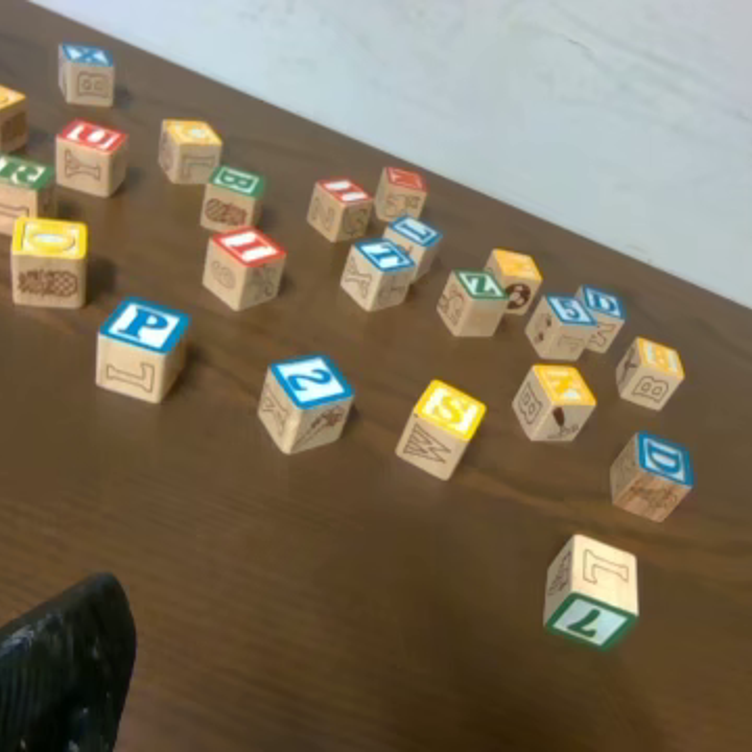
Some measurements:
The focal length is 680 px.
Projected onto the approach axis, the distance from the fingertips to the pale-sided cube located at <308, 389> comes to 19.6 cm.
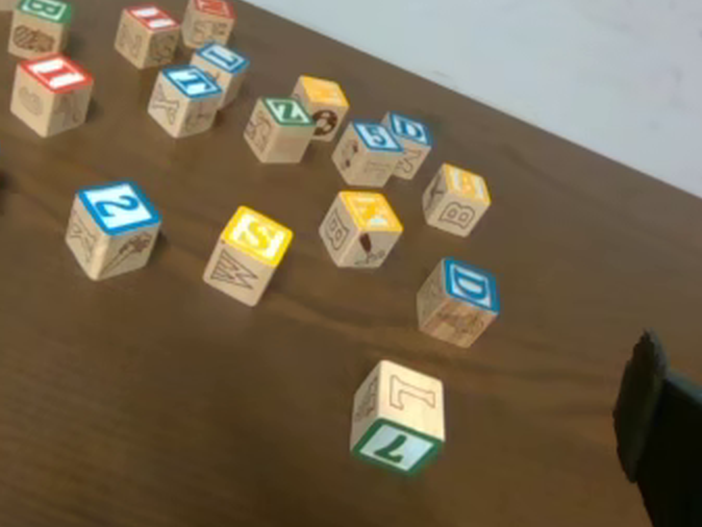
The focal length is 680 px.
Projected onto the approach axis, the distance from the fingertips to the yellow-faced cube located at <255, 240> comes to 21.1 cm.
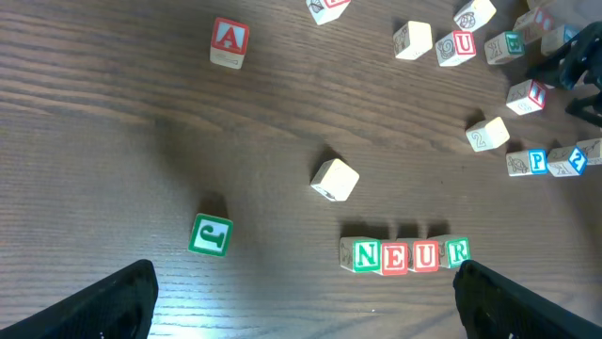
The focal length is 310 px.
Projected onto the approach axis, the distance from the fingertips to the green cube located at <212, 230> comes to 13.0 cm.
